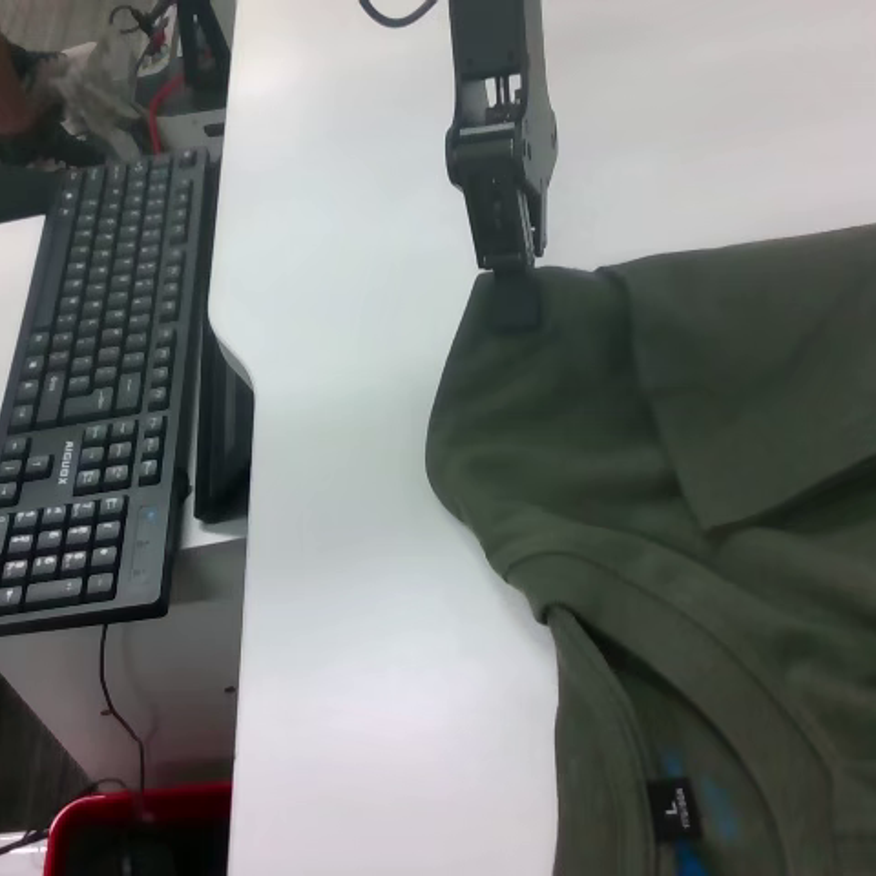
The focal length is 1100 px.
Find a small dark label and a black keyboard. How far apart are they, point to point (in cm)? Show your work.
Small dark label: at (676, 820), depth ~ 30.1 cm
Black keyboard: at (75, 528), depth ~ 66.4 cm
Difference in the image plane ~ 25.0 cm
Depth difference = 66.4 - 30.1 = 36.3 cm
Distance = sqrt(difference in the image plane**2 + depth difference**2) = sqrt(25.0**2 + 36.3**2) = 44.1 cm
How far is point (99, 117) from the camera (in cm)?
182.8
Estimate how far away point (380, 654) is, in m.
0.373
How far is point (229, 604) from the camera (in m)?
0.715
